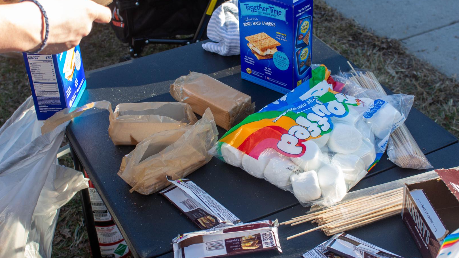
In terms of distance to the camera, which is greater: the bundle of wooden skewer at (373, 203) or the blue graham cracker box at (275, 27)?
The blue graham cracker box.

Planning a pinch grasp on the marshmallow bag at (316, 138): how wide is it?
About 0.190m.

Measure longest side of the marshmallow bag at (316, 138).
About 0.291m.

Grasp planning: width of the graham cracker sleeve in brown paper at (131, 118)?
About 0.067m.

